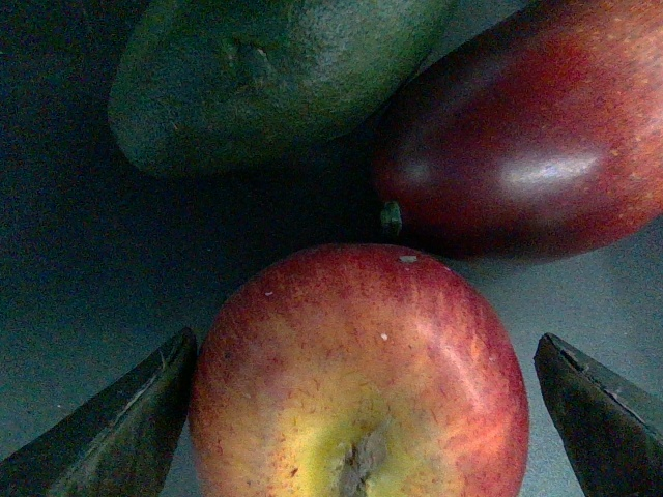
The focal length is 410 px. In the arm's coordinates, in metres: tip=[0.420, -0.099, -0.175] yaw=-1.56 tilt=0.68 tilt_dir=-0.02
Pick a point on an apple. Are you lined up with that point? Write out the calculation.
Apple: at (357, 384)
Going straight down, the gripper lands at: (363, 346)
Gap right in the image ≈ -0.004 m
Gap up in the image ≈ -0.005 m
Image right, in the arm's axes = (cos(yaw), sin(yaw)) = (cos(-1.56), sin(-1.56)) = (0.011, -1.000)
Image up, in the arm's axes = (-sin(yaw), cos(yaw)) = (1.000, 0.011)
Move = gap right * image right + gap up * image up = -0.004 * (0.011, -1.000) + (-0.005) * (1.000, 0.011) = (-0.005, 0.004) m
New position = tip + move = (0.420, -0.099) + (-0.005, 0.004) = (0.415, -0.095) m
Distance to move = sqrt((-0.005)^2 + 0.004^2) = 0.006 m
Lined up (within 0.02 m)? 0.006 < 0.02, so yes
